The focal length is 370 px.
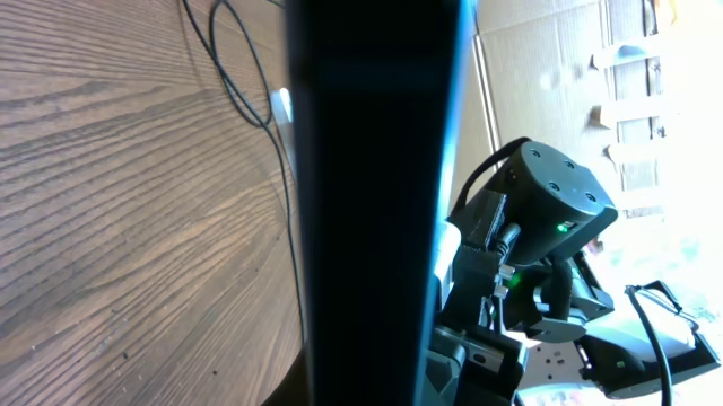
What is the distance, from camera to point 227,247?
0.365 m

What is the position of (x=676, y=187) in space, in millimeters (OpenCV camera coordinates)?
(850, -45, 984)

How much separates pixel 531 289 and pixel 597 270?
8.5 centimetres

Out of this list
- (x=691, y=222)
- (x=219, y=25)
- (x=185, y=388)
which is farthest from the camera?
(x=691, y=222)

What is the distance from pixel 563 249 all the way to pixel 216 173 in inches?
12.57

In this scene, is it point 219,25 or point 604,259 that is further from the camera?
point 604,259

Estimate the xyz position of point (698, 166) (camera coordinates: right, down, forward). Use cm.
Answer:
(89.1, -10.1, 96.1)

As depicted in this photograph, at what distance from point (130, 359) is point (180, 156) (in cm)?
17.1

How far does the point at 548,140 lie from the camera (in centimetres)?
98.2

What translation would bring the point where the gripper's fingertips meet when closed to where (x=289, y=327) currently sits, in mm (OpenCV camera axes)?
(-91, 122, 368)

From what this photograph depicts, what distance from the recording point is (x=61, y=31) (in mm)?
230

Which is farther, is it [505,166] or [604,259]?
[604,259]

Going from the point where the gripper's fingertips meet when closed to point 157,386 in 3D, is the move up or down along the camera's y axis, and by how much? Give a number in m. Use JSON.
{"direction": "down", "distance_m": 0.086}

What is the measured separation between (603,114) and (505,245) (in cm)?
101.9

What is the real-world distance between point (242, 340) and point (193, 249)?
10.5 centimetres

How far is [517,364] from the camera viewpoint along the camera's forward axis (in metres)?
0.171

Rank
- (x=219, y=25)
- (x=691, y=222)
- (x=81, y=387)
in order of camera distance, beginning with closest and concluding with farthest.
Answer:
(x=81, y=387) < (x=219, y=25) < (x=691, y=222)

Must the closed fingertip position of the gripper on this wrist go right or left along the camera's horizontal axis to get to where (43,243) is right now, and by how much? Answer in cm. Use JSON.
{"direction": "left", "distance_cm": 16.4}

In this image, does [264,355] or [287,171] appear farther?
[287,171]

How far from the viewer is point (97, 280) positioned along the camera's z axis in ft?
0.698

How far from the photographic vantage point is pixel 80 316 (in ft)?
0.649

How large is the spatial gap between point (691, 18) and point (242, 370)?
48.82 inches

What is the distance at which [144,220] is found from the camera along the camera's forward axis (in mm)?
261

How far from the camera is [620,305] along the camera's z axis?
0.295 m

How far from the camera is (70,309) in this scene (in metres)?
0.193

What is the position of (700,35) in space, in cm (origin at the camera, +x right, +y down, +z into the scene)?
(81.8, -40.9, 88.0)

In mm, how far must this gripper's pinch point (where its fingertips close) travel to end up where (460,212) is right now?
82
